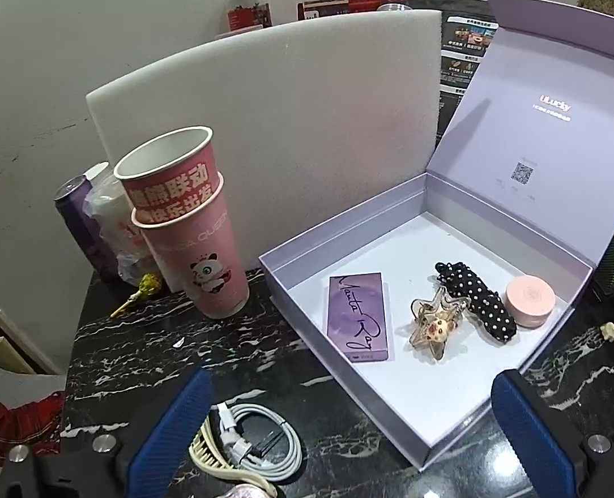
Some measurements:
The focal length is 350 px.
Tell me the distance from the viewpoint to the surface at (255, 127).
30.5 centimeters.
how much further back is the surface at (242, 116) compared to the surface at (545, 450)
23.7 centimeters.
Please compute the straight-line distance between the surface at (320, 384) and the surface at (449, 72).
39.8 centimeters.
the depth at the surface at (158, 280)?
39.3 centimeters.
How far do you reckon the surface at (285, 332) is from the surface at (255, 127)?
19.3 centimeters.
